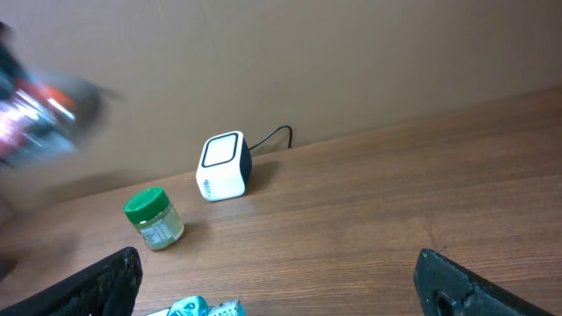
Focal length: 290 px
Prompt: Fingertips to the jar: how far?
Response: 15.2 in

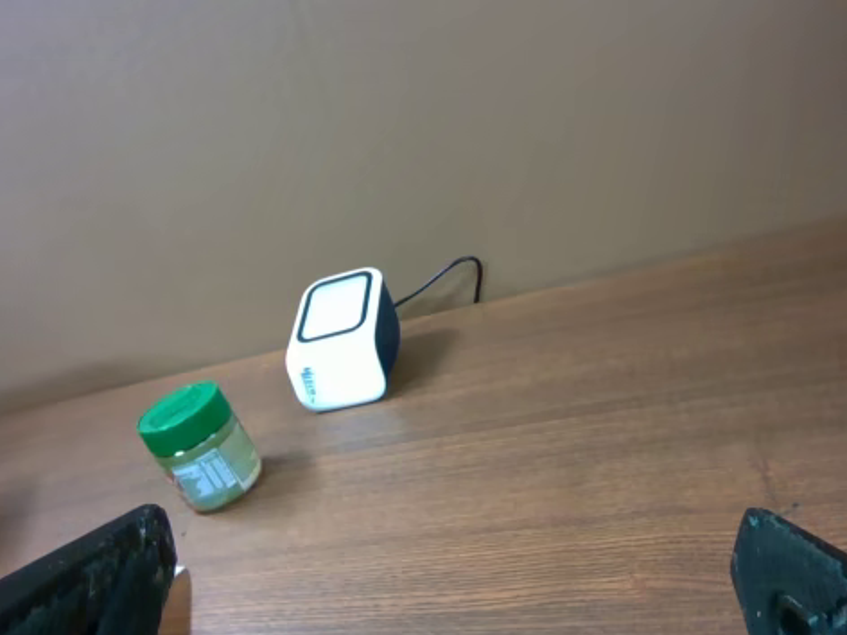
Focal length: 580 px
Prompt: Fingertips to the white barcode scanner: how far?
Response: 17.3 in

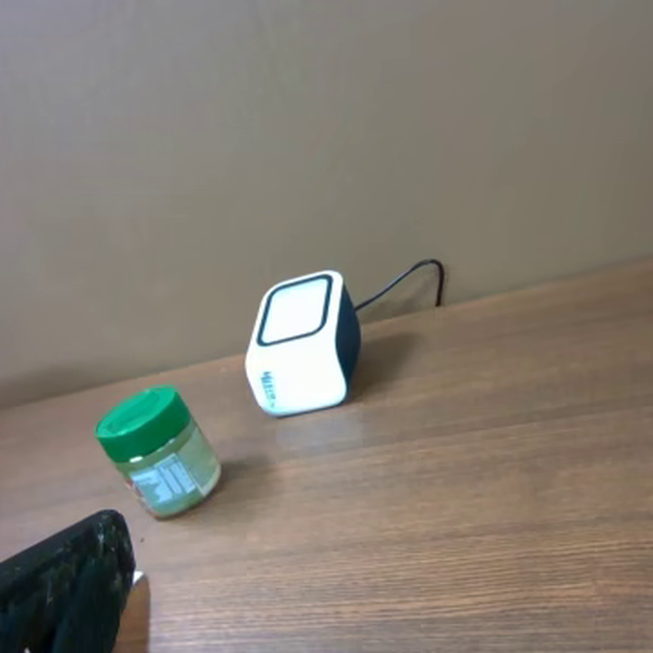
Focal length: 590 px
Prompt: Fingertips to the white barcode scanner: how far?
Response: 17.3 in

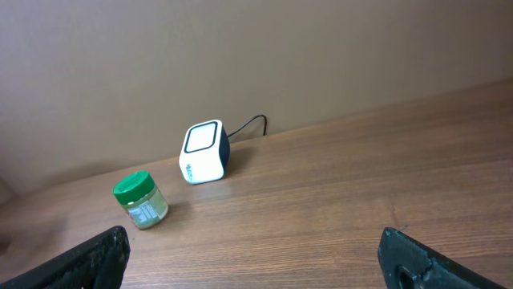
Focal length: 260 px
Prompt: Fingertips to the green-lidded jar: how far?
Response: 15.2 in

